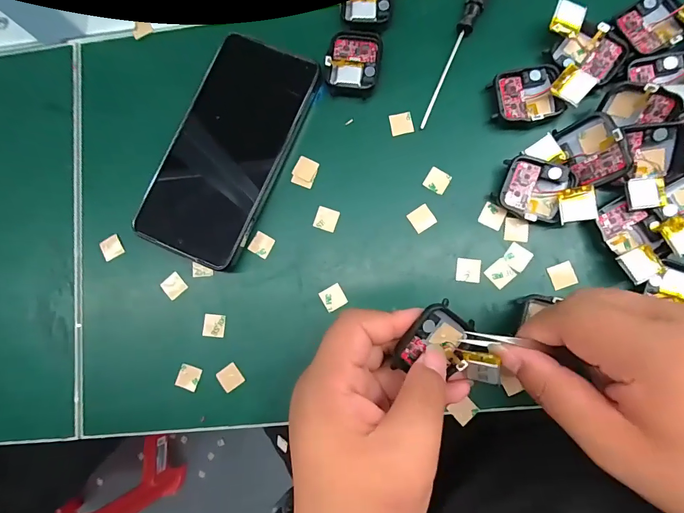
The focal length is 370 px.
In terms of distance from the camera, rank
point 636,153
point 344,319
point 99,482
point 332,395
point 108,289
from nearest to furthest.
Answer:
1. point 332,395
2. point 344,319
3. point 636,153
4. point 108,289
5. point 99,482

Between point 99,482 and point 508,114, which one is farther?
point 99,482

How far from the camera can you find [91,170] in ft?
0.963

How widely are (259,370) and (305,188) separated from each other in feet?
0.427

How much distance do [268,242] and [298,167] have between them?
0.189ft

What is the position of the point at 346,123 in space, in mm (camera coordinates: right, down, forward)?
(3, -95, 265)

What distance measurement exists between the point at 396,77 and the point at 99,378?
11.94 inches

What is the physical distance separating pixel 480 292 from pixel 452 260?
0.090ft

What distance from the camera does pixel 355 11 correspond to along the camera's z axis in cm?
26.9

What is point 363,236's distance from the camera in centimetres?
25.7

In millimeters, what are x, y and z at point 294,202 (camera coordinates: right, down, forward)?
(-34, -38, 263)

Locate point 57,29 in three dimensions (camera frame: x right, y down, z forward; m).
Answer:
(-0.218, -0.174, 0.285)

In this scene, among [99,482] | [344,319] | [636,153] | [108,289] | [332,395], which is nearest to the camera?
[332,395]

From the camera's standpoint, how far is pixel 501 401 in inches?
9.23

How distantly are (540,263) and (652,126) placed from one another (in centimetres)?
10.4

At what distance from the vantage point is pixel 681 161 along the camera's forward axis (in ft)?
0.764

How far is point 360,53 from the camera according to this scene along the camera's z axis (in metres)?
0.263

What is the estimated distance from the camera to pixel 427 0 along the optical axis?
26.9 cm

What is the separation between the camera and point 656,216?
233 millimetres

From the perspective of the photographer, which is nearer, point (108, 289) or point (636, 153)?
point (636, 153)

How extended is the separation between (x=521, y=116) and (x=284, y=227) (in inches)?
6.94

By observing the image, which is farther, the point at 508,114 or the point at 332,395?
the point at 508,114

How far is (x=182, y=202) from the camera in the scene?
25.8 centimetres
